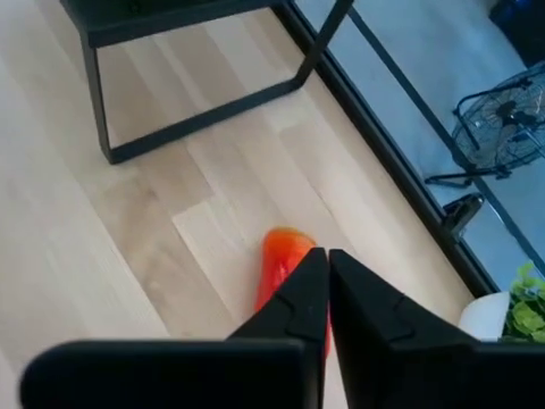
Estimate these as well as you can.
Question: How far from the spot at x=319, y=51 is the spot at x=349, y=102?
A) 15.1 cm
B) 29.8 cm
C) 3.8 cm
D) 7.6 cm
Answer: D

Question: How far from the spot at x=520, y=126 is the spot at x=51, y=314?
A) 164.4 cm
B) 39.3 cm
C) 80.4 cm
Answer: A

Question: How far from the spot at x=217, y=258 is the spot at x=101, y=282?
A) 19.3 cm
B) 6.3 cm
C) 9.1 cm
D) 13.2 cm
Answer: C

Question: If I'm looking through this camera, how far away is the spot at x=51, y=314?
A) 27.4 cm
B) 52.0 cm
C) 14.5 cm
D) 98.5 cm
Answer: A

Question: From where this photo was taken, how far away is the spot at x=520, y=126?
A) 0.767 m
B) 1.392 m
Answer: B

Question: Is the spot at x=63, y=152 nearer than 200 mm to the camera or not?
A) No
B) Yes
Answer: A

